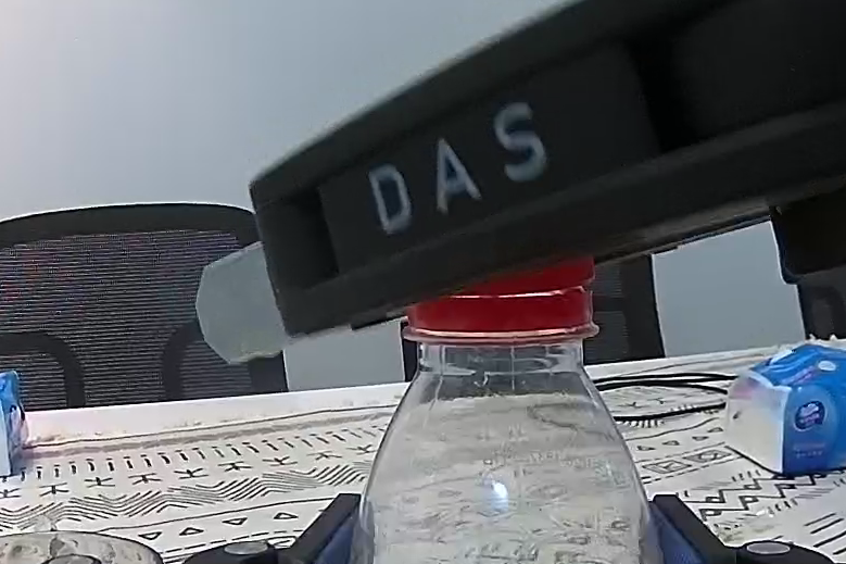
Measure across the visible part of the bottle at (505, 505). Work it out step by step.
True span ~ 4.6 cm
Edge pixels: (358, 521), (643, 492)
Apparent span = sqrt((643 - 358)**2 + (521 - 492)**2) = 286 px
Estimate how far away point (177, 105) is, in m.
1.685
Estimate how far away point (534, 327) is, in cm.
12.6
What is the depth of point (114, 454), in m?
0.677
